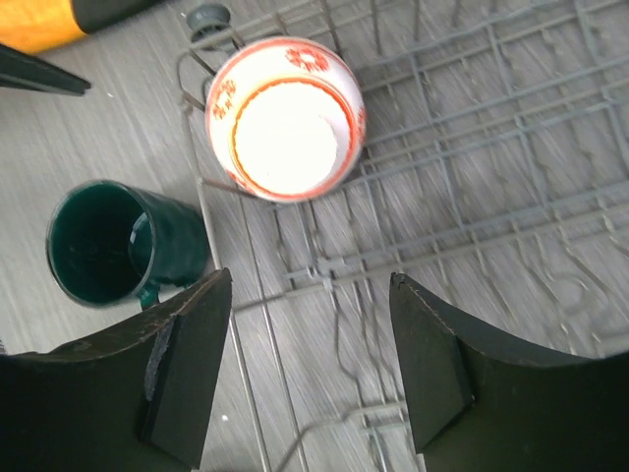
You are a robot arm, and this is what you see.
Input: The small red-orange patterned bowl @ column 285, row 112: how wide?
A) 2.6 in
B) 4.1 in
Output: B) 4.1 in
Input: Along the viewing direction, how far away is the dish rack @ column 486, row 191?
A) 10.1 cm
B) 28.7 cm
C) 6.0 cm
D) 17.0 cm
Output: B) 28.7 cm
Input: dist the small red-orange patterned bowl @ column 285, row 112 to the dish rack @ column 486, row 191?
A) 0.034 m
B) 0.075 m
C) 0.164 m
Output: C) 0.164 m
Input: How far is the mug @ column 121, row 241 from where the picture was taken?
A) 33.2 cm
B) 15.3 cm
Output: A) 33.2 cm
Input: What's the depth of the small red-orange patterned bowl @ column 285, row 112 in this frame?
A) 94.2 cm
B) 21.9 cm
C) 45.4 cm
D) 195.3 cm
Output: B) 21.9 cm
